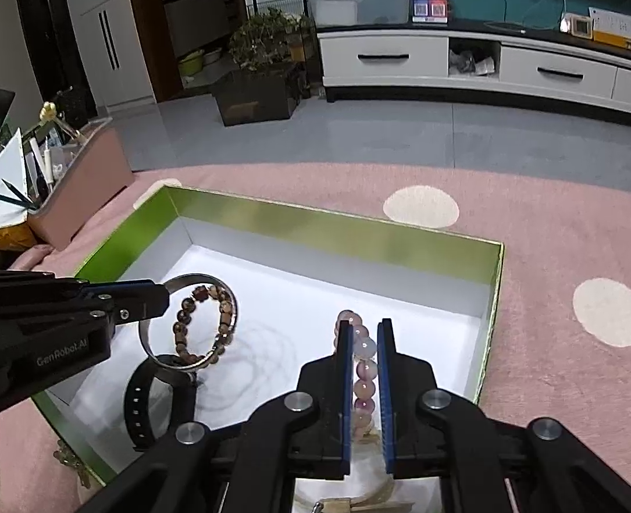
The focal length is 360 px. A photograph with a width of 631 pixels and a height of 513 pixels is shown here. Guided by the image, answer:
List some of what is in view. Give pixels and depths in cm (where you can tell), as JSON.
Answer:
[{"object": "black watch", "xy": [139, 402], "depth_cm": 16.9}, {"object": "white floor", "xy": [279, 281], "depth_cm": 29.0}, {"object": "brown bead bracelet", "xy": [185, 320]}, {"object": "pink bead bracelet", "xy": [364, 367]}, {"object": "silver bangle", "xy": [154, 347]}]

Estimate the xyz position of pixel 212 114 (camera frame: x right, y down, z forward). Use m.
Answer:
(-0.619, -0.808, 1.908)

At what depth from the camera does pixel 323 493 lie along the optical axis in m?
0.17

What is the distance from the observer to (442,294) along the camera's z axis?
0.747ft

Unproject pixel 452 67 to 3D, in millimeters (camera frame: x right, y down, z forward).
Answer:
(611, -878, 1401)

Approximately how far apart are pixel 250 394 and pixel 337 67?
1.64m

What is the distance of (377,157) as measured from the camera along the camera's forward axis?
125.9 centimetres

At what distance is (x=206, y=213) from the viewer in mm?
291

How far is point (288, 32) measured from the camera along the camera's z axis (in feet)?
5.17

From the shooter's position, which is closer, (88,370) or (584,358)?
(584,358)

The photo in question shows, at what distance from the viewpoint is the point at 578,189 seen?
30.1cm

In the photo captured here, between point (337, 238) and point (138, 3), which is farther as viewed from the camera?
point (138, 3)

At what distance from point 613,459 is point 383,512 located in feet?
0.47

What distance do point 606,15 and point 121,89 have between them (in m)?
3.32

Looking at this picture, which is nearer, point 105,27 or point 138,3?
point 138,3

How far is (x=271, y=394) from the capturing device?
0.722 ft

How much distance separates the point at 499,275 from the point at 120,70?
3013 mm

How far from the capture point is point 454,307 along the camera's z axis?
0.762 ft
